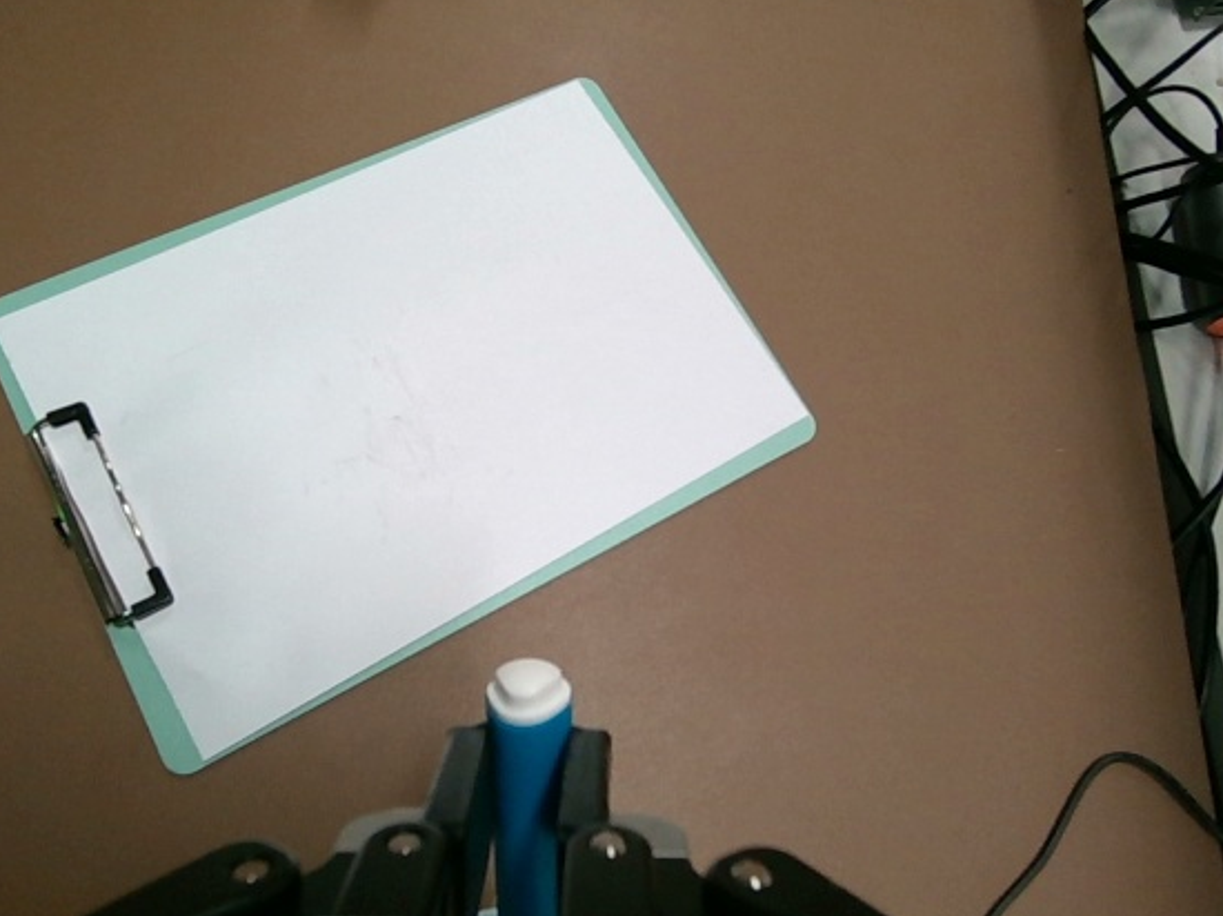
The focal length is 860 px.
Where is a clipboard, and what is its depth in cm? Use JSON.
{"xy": [394, 390], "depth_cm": 38.2}
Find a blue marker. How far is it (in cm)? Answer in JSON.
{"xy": [528, 697], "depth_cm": 15.1}
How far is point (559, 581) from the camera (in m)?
0.368
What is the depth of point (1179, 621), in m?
0.398
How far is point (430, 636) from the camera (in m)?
0.353
